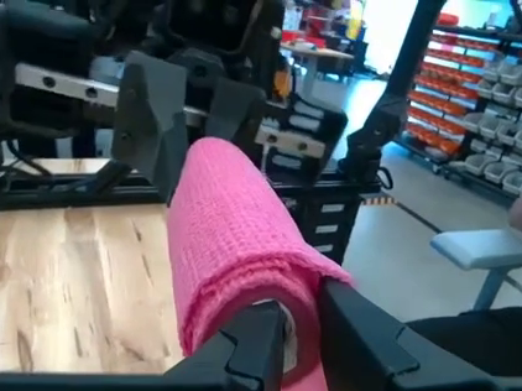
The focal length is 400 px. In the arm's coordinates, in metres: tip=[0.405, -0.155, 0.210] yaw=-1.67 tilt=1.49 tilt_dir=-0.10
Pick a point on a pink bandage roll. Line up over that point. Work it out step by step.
Pink bandage roll: at (244, 259)
Where the gripper would land: (302, 296)
Offset right in the picture ≈ -0.017 m
Offset up in the picture ≈ -0.009 m (measured parallel to the ground, though from here the point appears above the landing spot)
Picture right, in the arm's axes = (cos(yaw), sin(yaw)) = (cos(-1.67), sin(-1.67)) = (-0.099, -0.995)
Picture up, in the arm's axes = (-sin(yaw), cos(yaw)) = (0.995, -0.099)
Move = offset right × picture right + offset up × picture up = -0.017 × (-0.099, -0.995) + (-0.009) × (0.995, -0.099) = (-0.007, 0.018) m
New position = tip + move = (0.405, -0.155) + (-0.007, 0.018) = (0.398, -0.137) m
Length of the move = √((-0.007)² + 0.018²) = 0.019 m
Lined up before moving (within 0.02 m)? 0.019 < 0.02, so yes
